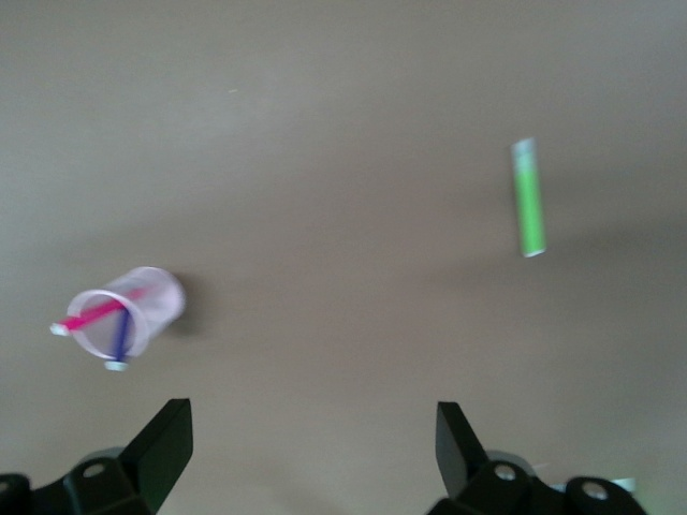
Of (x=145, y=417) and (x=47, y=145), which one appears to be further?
(x=145, y=417)

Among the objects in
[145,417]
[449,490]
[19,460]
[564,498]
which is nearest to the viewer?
[564,498]

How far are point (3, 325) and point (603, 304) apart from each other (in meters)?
0.84

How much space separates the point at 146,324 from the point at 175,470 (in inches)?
14.95

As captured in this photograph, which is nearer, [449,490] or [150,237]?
[449,490]

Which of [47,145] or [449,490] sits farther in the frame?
[47,145]

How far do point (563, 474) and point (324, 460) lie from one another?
1.132ft

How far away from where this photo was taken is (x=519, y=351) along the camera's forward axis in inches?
21.11

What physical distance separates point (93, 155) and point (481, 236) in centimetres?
49.1

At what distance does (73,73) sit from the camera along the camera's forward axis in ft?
1.61

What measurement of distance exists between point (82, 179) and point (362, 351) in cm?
42.9

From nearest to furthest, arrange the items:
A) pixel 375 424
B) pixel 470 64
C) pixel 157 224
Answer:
pixel 470 64 < pixel 157 224 < pixel 375 424

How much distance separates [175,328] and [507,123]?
50.4cm

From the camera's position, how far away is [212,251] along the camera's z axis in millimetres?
542

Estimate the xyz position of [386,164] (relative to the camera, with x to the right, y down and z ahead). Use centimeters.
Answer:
(4.7, -11.0, 48.2)

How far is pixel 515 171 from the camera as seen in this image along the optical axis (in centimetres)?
46.7

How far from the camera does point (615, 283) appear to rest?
0.49 m

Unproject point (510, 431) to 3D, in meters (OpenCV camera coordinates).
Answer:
(0.229, 0.241, 0.576)

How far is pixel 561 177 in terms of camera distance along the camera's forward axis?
0.46 metres

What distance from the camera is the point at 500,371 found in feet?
1.80

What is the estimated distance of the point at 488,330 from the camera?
53.2 centimetres

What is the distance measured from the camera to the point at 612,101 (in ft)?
1.43

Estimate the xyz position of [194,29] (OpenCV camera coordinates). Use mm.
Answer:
(-169, -257, 460)
